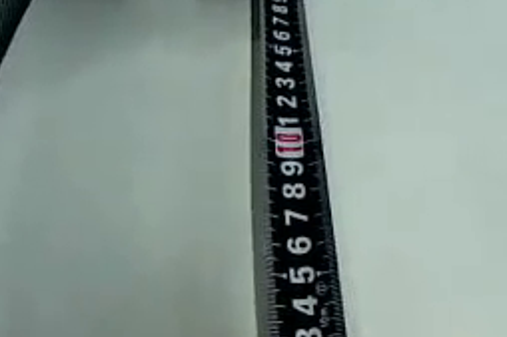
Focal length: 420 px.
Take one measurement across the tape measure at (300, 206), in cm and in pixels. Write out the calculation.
Real size ~ 2.4 cm
Edges: (257, 212), (328, 203)
Size in the image = sqrt((328 - 257)**2 + (212 - 203)**2) = 72 px
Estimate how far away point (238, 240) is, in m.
0.151
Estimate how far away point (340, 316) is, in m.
0.128
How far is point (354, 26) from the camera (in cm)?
19.6
